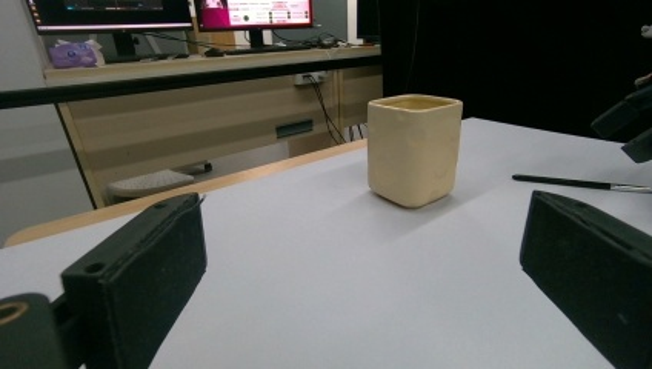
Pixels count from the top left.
Input: Measure the width of the cup from the image.
[A] 3.3 cm
[B] 1.9 cm
[C] 9.8 cm
[D] 5.6 cm
Output: [C] 9.8 cm
Input: Which object, the cup or the brush, has more distance to the camera?
[A] the cup
[B] the brush
Output: [B] the brush
